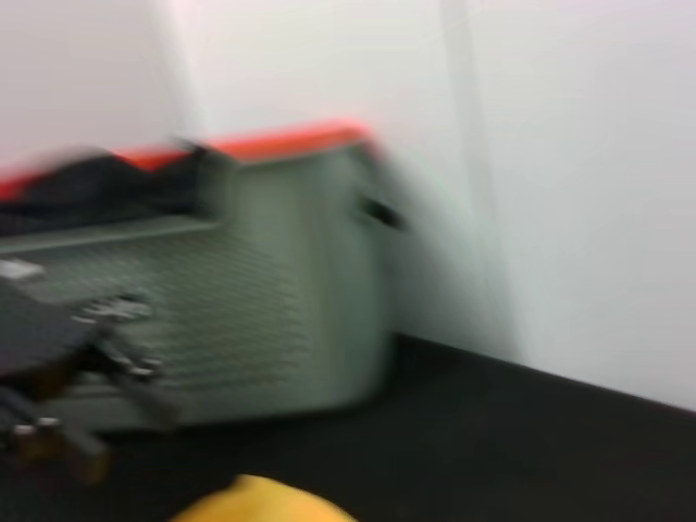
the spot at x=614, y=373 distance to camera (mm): 503
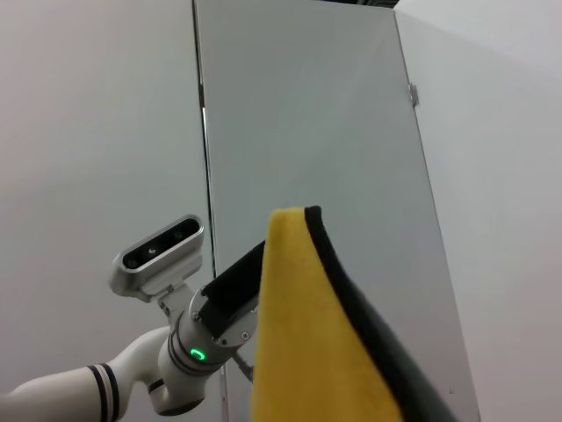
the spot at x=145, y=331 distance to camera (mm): 764
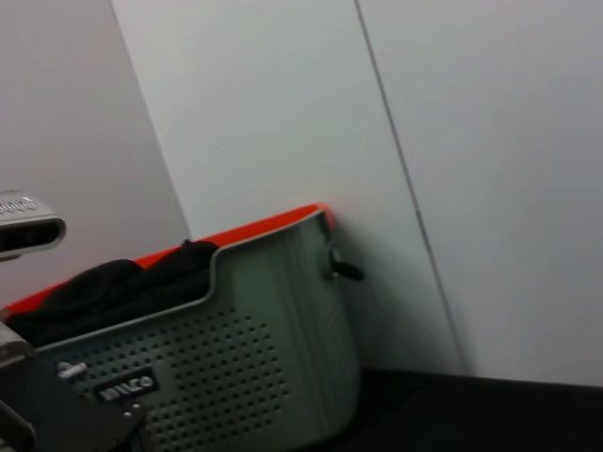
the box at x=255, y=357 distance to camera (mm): 475
